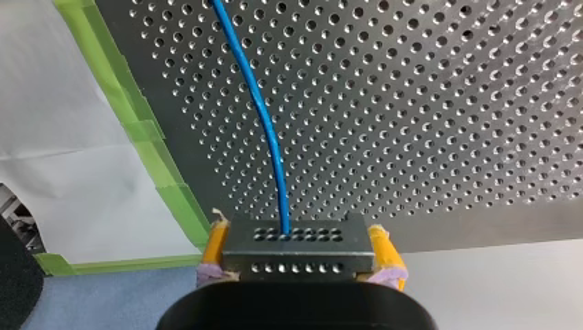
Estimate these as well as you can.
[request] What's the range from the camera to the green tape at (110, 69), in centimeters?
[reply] 40.7
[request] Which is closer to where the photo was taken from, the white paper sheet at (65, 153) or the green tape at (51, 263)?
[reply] white paper sheet
